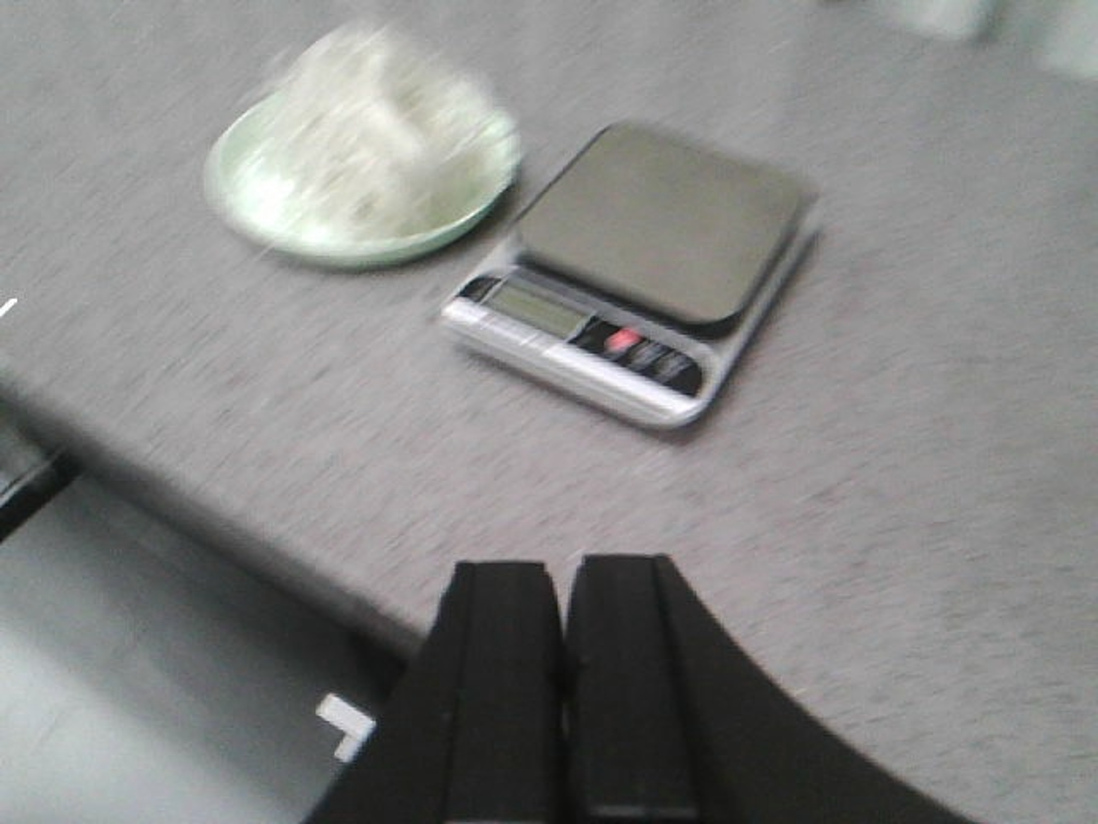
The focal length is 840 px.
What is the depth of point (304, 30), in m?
0.674
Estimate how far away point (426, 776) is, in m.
0.072
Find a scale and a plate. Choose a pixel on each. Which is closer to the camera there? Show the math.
Scale: pixel (627, 290), depth ~ 43.4 cm
Plate: pixel (249, 201), depth ~ 50.1 cm
Depths: 43.4 < 50.1
Closer: scale
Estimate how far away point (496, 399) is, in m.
0.428
